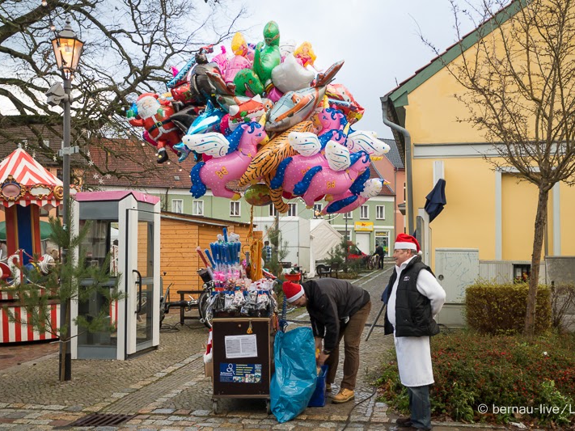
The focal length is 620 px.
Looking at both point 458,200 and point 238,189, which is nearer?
point 238,189

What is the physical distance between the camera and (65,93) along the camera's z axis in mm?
8929

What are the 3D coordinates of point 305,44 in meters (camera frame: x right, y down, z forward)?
(0.21, -2.01, 7.28)

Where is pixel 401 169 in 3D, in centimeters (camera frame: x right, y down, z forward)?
(1173, -475, 6390)

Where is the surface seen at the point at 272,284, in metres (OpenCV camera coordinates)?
(-0.17, 0.77, 6.90)

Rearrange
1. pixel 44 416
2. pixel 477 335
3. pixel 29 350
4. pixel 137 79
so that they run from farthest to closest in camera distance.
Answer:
pixel 137 79 > pixel 29 350 > pixel 477 335 > pixel 44 416

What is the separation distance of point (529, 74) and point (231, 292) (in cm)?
521

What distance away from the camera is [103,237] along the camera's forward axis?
10493 millimetres

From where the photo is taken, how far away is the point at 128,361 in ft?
32.5

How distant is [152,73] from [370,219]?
45904mm

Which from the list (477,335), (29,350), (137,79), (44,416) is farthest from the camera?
(137,79)

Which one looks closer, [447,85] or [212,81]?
[212,81]

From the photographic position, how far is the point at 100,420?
21.6ft

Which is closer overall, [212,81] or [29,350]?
[212,81]

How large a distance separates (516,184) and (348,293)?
7.84 m

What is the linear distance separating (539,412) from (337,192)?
2.98 meters

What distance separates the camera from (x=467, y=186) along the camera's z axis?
13.3 metres

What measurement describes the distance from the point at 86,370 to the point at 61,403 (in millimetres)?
1839

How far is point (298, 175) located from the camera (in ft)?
21.6

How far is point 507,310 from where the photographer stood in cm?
946

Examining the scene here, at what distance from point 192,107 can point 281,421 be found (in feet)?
12.3

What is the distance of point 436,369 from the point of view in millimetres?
6528

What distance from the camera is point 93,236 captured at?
1030 cm
